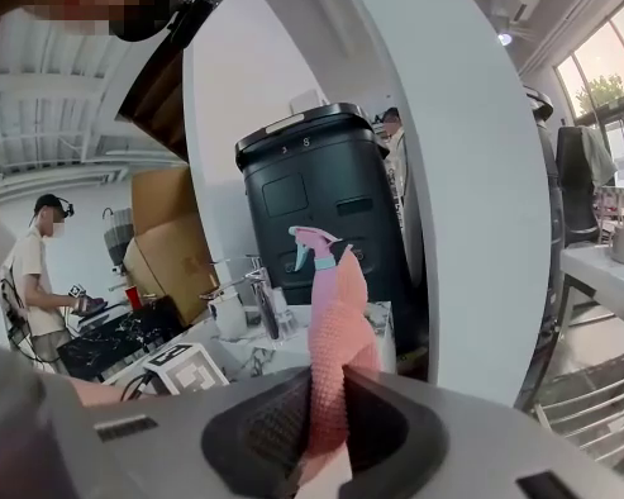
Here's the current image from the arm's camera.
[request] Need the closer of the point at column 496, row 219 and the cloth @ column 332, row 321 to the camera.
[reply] The cloth @ column 332, row 321
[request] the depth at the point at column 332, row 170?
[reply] Approximately 23.1 inches
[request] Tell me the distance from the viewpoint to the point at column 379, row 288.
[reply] Approximately 23.8 inches
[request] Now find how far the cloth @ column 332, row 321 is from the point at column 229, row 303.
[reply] Approximately 14.2 inches
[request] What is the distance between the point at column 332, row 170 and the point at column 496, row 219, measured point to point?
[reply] Approximately 18.7 inches
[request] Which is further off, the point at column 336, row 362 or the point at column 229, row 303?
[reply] The point at column 229, row 303
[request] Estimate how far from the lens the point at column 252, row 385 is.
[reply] Approximately 2.7 inches
